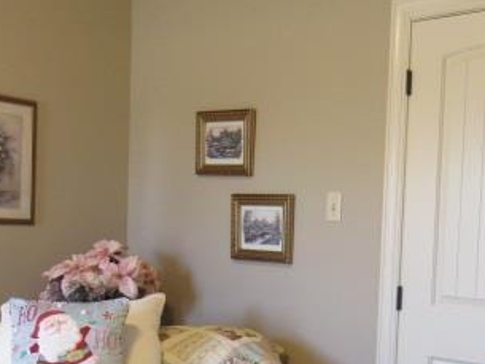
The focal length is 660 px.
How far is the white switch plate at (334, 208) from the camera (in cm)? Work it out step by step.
Edge pixels: (333, 191), (333, 222)
Physical size ≈ 11.9 cm
Apparent size = 222 - 191 = 31 px
Distance = focal length * physical size / apparent size = 660 * 11.9 / 31 = 253.4 cm
